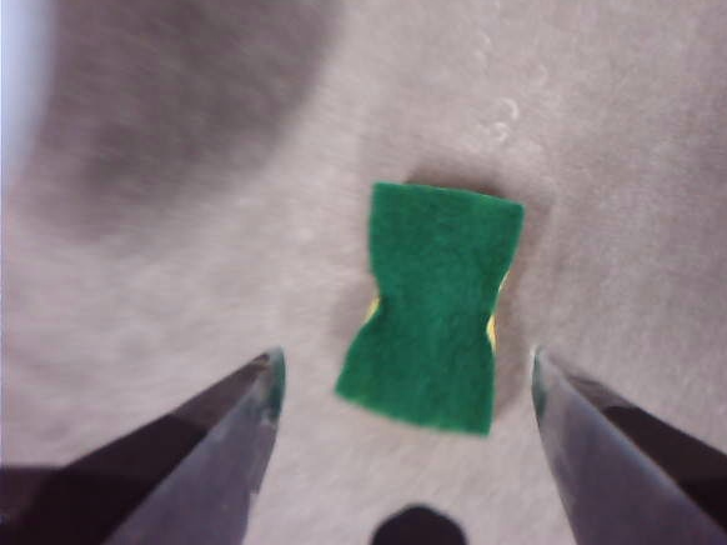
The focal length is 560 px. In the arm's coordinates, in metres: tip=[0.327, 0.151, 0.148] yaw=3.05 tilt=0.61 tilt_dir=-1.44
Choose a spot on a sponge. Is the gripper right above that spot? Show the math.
Sponge: pixel (434, 305)
Going straight down, the gripper lands at: (443, 369)
Gap right in the image: about -0.004 m
Gap up in the image: about 0.027 m
Image right, in the arm's axes = (cos(yaw), sin(yaw)) = (cos(3.05), sin(3.05)) = (-0.996, 0.091)
Image up, in the arm's axes = (-sin(yaw), cos(yaw)) = (-0.091, -0.996)
Move = gap right * image right + gap up * image up = -0.004 * (-0.996, 0.091) + 0.027 * (-0.091, -0.996) = (0.002, -0.027) m
New position = tip + move = (0.327, 0.151) + (0.002, -0.027) = (0.329, 0.124) m
Length of the move = sqrt(0.002^2 + (-0.027)^2) = 0.027 m
Lined up (within 0.02 m)? 0.027 >= 0.02, so no
